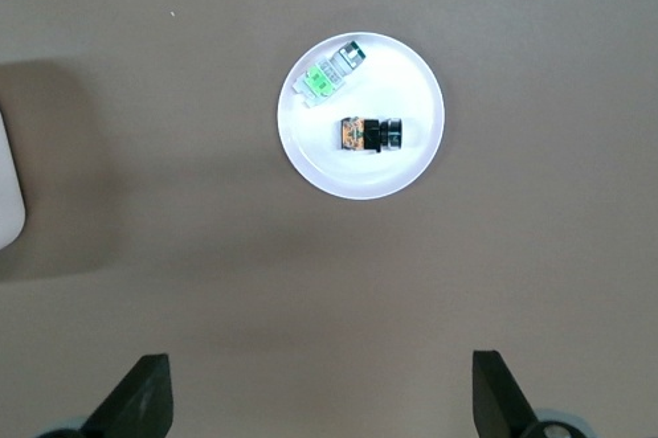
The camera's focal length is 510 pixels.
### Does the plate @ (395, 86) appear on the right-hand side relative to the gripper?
Yes

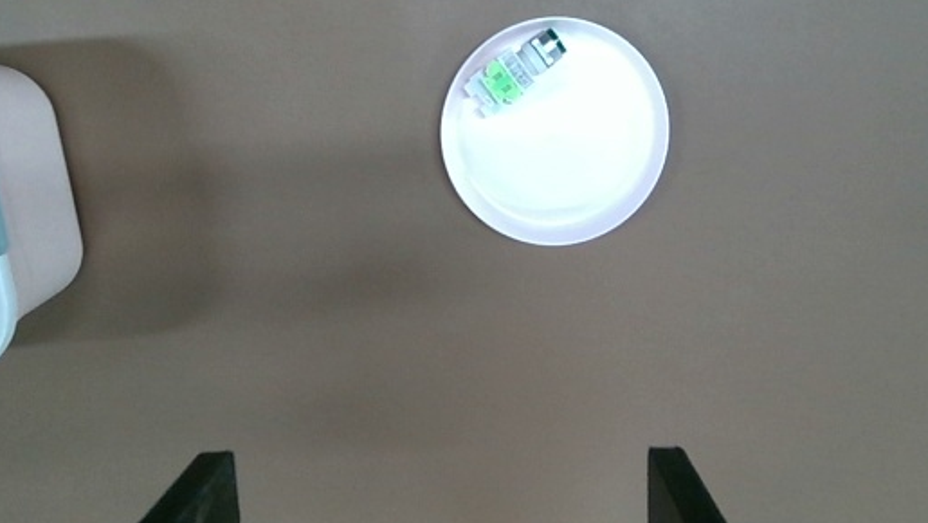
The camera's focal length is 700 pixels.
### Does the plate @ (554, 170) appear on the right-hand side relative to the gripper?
Yes

